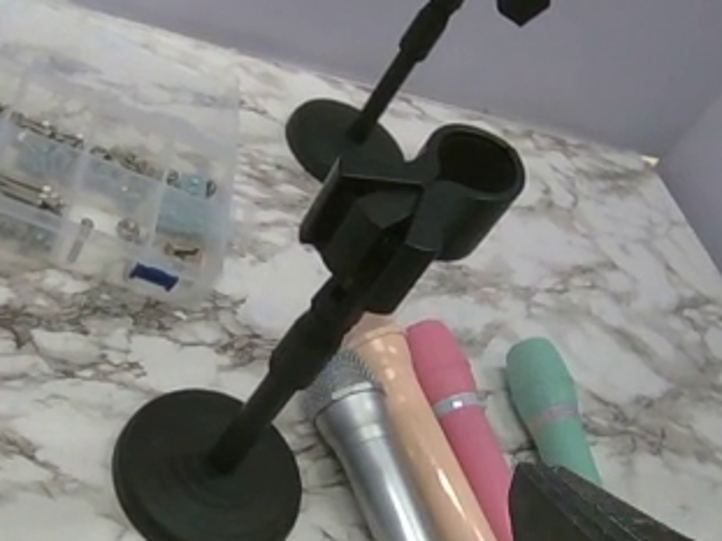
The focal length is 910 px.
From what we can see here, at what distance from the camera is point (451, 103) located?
0.959 m

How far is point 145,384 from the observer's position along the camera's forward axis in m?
0.526

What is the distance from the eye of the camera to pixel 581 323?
2.641 ft

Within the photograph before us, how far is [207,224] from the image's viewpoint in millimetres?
635

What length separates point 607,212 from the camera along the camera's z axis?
3.165ft

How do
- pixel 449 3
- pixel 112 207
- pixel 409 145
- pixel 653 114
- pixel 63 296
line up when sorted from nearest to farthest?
pixel 63 296 → pixel 112 207 → pixel 449 3 → pixel 409 145 → pixel 653 114

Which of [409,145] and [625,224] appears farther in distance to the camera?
[625,224]

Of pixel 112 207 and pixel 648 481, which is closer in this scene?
pixel 112 207

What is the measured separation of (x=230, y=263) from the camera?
2.078ft

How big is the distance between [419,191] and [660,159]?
847mm

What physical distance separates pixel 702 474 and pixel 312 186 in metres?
0.394

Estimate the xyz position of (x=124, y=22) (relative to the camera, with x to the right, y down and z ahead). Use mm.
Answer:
(-197, -204, 766)

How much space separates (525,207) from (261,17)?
301 millimetres

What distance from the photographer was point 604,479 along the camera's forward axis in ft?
2.230

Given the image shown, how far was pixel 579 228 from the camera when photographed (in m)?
0.914

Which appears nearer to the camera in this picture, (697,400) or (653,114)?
(697,400)

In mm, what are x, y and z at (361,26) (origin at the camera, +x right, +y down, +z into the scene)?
(-2, -219, 855)

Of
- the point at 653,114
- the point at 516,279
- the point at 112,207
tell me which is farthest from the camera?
the point at 653,114

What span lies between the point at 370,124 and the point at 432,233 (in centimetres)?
43.8

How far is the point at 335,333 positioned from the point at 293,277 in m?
0.251

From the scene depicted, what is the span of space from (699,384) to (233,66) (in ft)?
1.644

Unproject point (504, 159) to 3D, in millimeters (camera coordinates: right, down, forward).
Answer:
(61, -47, 403)

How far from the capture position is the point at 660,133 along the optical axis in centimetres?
109.9
